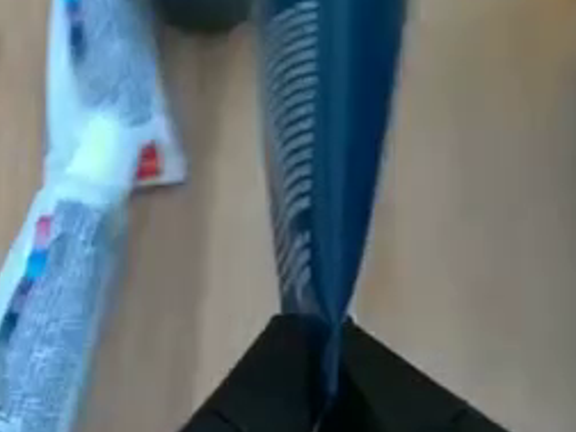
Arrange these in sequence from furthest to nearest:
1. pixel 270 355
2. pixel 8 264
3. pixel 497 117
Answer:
pixel 497 117
pixel 8 264
pixel 270 355

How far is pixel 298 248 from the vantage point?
0.323 ft

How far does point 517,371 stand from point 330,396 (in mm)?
115

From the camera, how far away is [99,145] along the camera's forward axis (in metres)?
0.19

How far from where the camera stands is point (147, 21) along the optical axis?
0.703ft

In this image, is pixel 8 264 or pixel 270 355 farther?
pixel 8 264

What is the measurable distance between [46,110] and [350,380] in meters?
0.15

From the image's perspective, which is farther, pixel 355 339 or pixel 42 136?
pixel 42 136

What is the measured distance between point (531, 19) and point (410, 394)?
18.7cm

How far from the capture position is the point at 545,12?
9.35 inches

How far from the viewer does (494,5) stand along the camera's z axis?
0.24m

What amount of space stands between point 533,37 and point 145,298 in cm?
14.2

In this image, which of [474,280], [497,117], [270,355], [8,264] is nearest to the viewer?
[270,355]

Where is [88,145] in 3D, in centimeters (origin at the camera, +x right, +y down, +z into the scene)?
(-5.1, -1.8, 18.6)

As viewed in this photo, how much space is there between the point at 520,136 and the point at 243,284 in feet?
0.30

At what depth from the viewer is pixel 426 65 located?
226 millimetres

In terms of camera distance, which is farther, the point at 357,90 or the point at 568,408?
the point at 568,408

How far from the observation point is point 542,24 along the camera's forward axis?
0.773 ft

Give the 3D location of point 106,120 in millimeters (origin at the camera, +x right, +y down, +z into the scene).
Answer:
(-49, -26, 197)

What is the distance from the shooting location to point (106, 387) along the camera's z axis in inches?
6.99

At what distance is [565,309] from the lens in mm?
196

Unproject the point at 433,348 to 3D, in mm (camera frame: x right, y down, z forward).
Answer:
(36, 33, 189)

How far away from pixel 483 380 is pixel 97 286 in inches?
3.83
